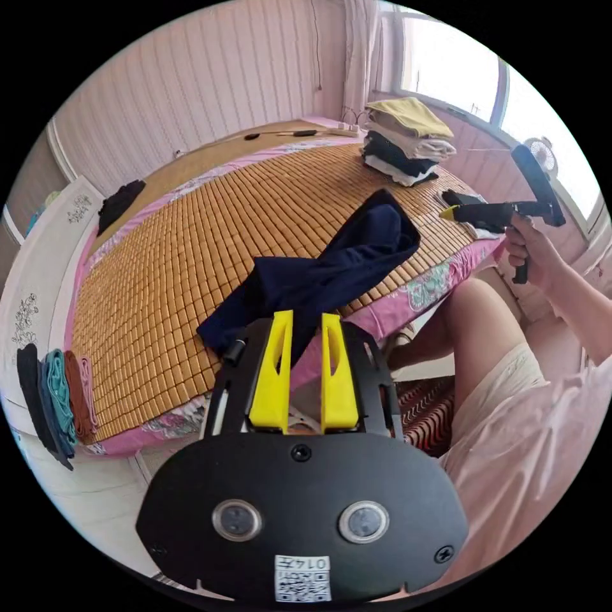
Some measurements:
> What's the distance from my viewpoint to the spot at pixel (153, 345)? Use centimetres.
around 38.1 cm
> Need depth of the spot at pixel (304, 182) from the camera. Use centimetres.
around 65.1 cm
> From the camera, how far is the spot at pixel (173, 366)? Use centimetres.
around 36.0 cm
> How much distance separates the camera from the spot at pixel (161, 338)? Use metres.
around 0.388 m
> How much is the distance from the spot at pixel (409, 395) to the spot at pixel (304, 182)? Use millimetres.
around 902 mm
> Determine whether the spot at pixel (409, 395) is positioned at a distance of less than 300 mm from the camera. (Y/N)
N
